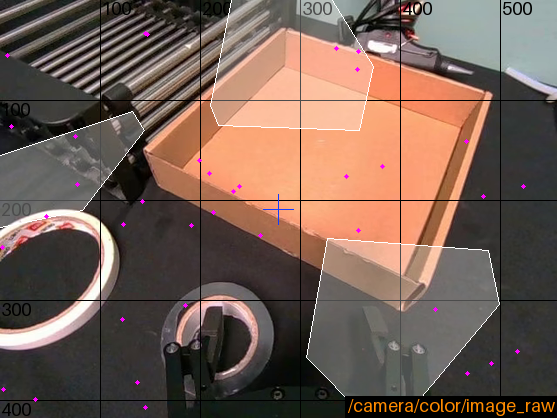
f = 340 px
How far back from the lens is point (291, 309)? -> Close to 21.1 cm.
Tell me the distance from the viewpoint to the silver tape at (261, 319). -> About 18.9 cm.
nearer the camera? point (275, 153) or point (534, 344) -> Point (534, 344) is in front.
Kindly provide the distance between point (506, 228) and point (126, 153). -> Roughly 28.1 cm in a straight line.
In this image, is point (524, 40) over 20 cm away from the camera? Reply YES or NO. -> YES
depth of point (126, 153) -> 24.3 cm.
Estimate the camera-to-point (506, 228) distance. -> Somewhere near 24.9 cm.
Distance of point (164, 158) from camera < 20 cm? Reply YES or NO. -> NO
